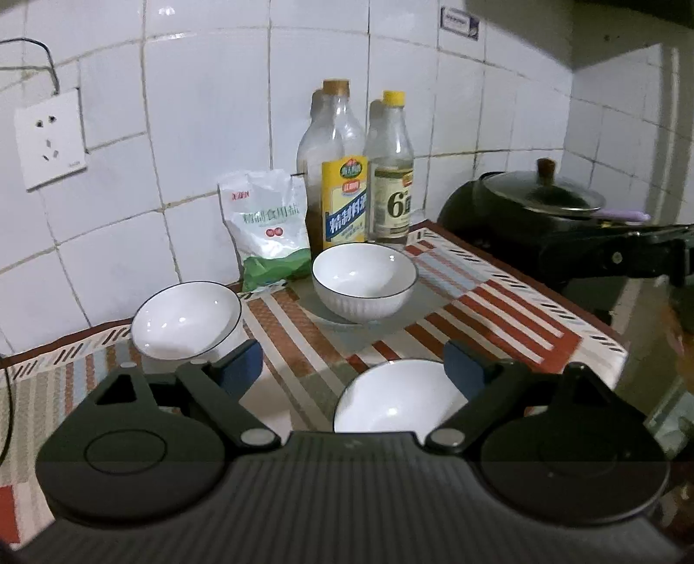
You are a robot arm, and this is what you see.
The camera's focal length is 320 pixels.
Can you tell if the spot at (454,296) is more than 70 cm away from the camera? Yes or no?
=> no
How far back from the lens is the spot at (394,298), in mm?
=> Roughly 322 mm from the viewpoint.
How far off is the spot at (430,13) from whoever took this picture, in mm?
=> Around 403 mm.
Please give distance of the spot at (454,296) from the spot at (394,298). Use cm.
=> Around 13.6 cm, point to point.
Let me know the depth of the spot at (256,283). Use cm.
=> The spot at (256,283) sits about 41.4 cm away.
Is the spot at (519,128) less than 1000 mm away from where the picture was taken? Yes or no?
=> yes
